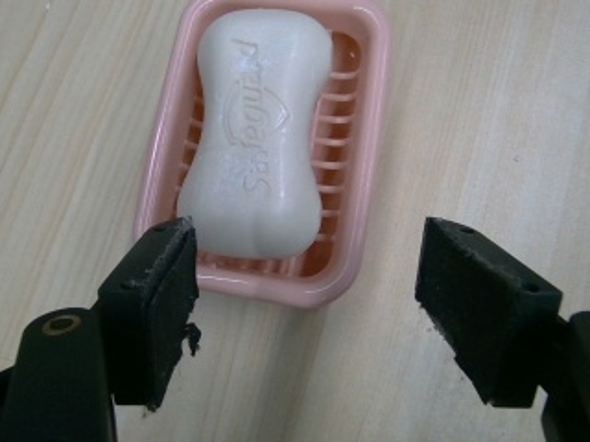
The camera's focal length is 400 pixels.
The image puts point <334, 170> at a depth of 0.16 meters.
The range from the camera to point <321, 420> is 0.16 meters.
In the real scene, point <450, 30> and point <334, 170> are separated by 0.09 meters, point to point.
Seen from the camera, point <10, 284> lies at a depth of 0.18 meters.
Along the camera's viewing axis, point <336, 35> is 0.17 meters out.
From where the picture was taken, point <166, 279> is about 0.08 meters away.
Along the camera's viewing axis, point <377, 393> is 0.16 meters out.
